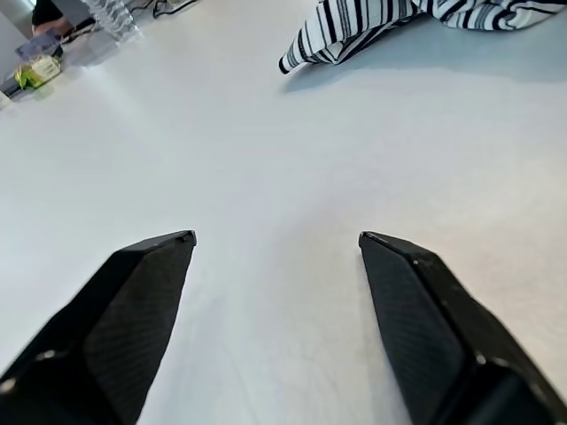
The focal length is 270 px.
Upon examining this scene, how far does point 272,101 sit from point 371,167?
115 millimetres

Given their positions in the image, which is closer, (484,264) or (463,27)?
(484,264)

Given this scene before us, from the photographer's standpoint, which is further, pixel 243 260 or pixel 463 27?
pixel 463 27

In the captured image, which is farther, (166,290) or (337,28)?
(337,28)

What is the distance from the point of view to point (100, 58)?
0.532 m

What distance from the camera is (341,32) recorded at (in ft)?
0.622

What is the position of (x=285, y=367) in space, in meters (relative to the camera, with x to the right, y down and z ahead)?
(0.000, 0.051, 0.097)

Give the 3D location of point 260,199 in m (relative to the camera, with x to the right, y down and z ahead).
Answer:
(-0.014, -0.015, 0.152)

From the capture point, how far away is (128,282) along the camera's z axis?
0.062m

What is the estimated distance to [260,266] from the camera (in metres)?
0.126

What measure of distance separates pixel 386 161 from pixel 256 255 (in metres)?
0.081

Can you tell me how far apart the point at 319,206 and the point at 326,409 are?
3.33 inches

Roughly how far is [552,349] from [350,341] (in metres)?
0.057

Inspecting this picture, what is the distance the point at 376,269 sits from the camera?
0.083m

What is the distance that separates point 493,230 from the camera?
99mm

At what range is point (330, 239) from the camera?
0.122 meters

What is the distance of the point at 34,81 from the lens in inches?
24.71

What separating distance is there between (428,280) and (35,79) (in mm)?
916

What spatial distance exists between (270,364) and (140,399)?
46 millimetres

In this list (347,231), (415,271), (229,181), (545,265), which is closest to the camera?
(415,271)

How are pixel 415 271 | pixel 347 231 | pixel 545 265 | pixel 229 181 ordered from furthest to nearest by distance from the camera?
pixel 229 181 > pixel 347 231 > pixel 545 265 > pixel 415 271

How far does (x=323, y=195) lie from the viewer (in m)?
0.139

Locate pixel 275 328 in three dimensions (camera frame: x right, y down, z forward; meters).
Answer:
(-0.004, 0.041, 0.107)
